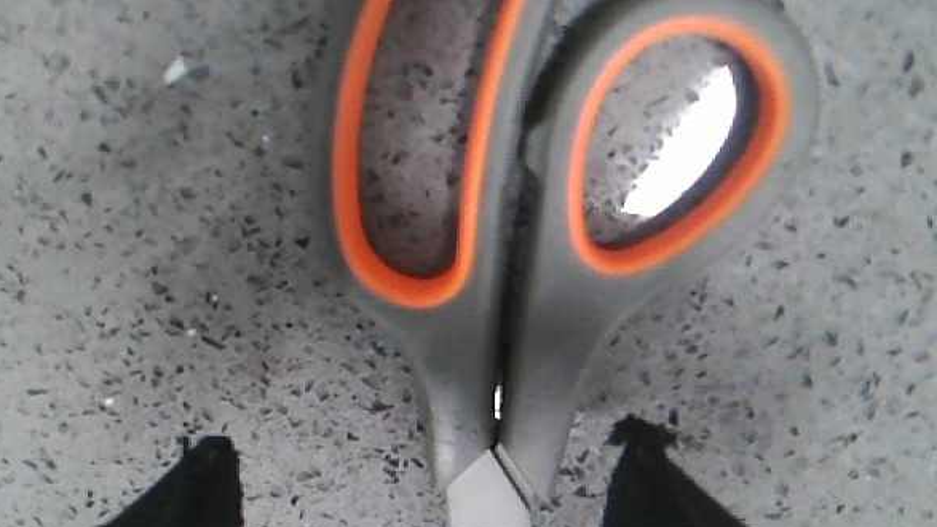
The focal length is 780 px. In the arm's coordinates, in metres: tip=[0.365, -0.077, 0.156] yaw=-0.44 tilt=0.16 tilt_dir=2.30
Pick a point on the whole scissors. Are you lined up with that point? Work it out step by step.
Whole scissors: at (580, 285)
Where the gripper would land: (443, 415)
Offset right in the image ≈ 0.022 m
Offset up in the image ≈ 0.027 m
Image right, in the arm's axes = (cos(yaw), sin(yaw)) = (cos(-0.44), sin(-0.44)) = (0.905, -0.426)
Image up, in the arm's axes = (-sin(yaw), cos(yaw)) = (0.426, 0.905)
Move = offset right · image right + offset up · image up = 0.022 · (0.905, -0.426) + 0.027 · (0.426, 0.905) = (0.031, 0.015) m
New position = tip + move = (0.365, -0.077) + (0.031, 0.015) = (0.396, -0.062) m
Length of the move = √(0.031² + 0.015²) = 0.034 m
Lined up (within 0.02 m)? 0.034 ≥ 0.02, so no
